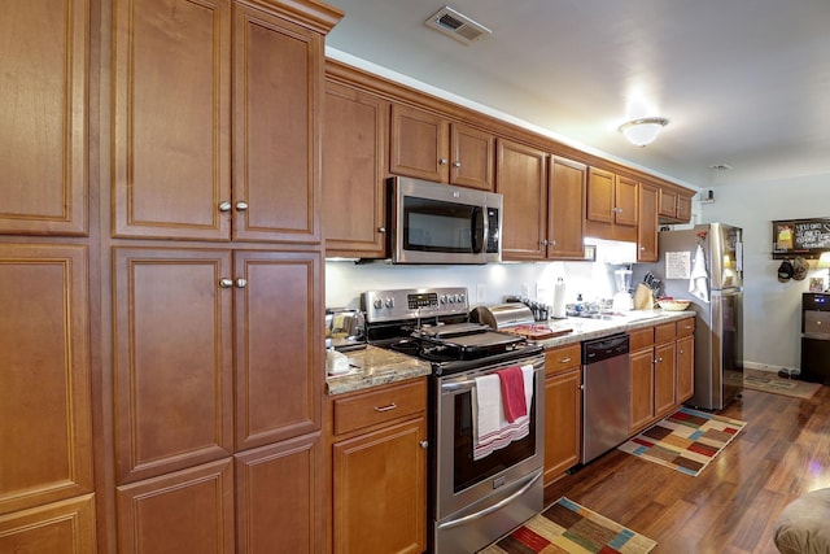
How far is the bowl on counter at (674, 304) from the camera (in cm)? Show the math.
Endpoints: (657, 301), (691, 303)
Real size ≈ 32.0 cm
Apparent size = √((691 - 657)² + (303 - 301)²) = 34 px
Focal length ≈ 420 px
Depth = focal length × real size / apparent size = 420 × 32.0 / 34 = 395.3 cm
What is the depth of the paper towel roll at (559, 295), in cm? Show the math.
Endpoints: (559, 277), (558, 318)
Real size ≈ 32.7 cm
Apparent size = √((559 - 558)² + (318 - 277)²) = 41 px
Depth = focal length × real size / apparent size = 420 × 32.7 / 41 = 335.0 cm
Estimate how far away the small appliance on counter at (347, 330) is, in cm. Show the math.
Endpoints: (345, 308), (345, 352)
Real size ≈ 22.7 cm
Apparent size = 352 - 308 = 44 px
Depth = focal length × real size / apparent size = 420 × 22.7 / 44 = 216.7 cm
